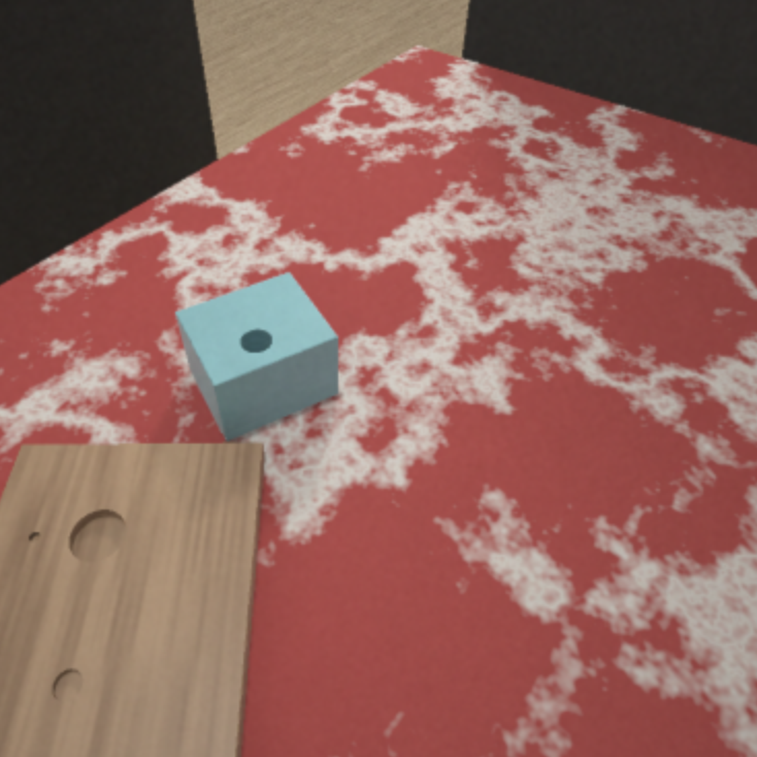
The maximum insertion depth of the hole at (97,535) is 6 millimetres.
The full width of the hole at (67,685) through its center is 10 millimetres.
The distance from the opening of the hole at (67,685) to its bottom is 3 millimetres.
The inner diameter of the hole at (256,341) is 15 millimetres.
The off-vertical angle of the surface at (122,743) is 90°.
